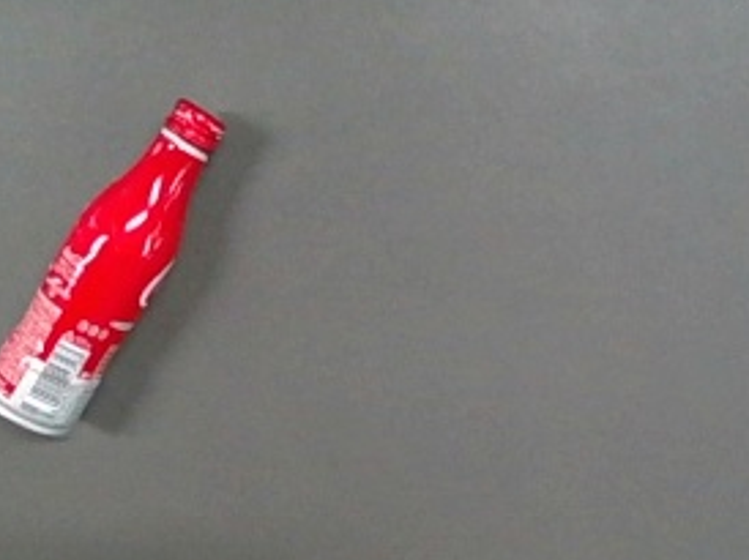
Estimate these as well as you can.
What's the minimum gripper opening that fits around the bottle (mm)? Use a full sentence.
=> The true width of the bottle is 51 mm.
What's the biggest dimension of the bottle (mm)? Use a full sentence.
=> The longest side of the bottle is approximately 186 mm.
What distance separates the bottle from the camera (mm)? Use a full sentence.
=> The estimated depth of the bottle from the camera is 526 mm.
